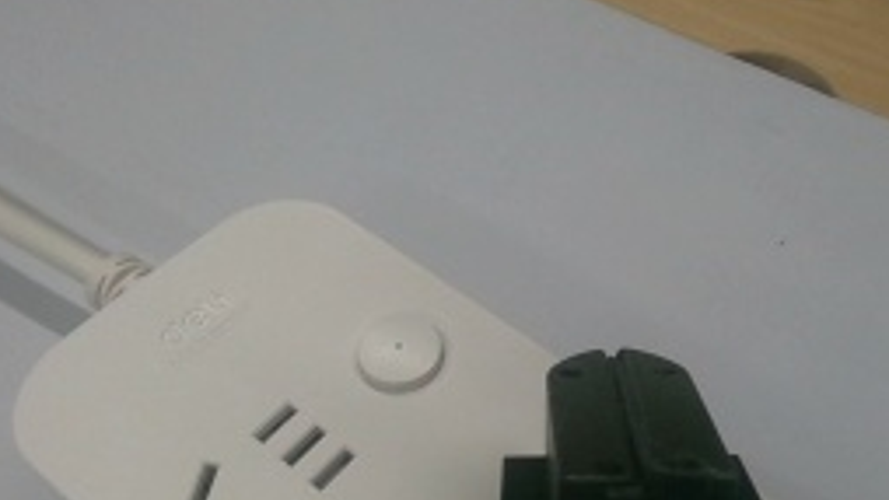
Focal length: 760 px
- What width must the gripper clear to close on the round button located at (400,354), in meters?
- 0.015 meters
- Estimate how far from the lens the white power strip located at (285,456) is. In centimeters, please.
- 11.8 centimeters
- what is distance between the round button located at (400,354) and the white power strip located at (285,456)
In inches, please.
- 1.0 inches
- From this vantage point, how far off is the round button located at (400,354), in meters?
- 0.127 meters
